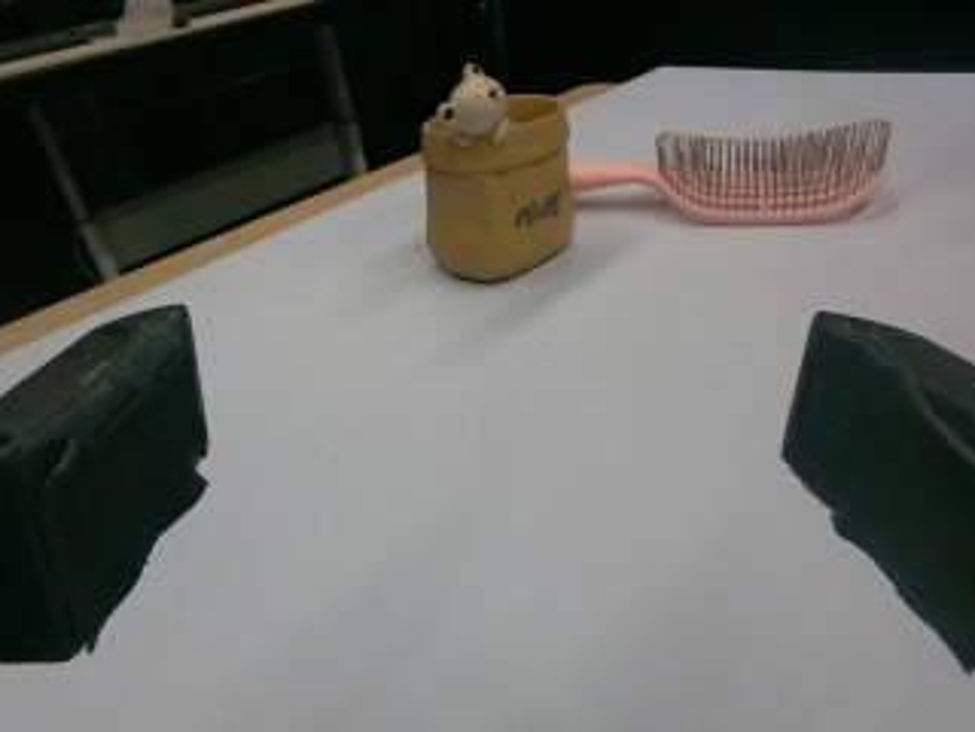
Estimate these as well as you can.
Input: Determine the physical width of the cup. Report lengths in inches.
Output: 3.0
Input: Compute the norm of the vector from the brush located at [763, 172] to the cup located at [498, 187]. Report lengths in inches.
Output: 6.4
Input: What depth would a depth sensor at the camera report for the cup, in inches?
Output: 12.9
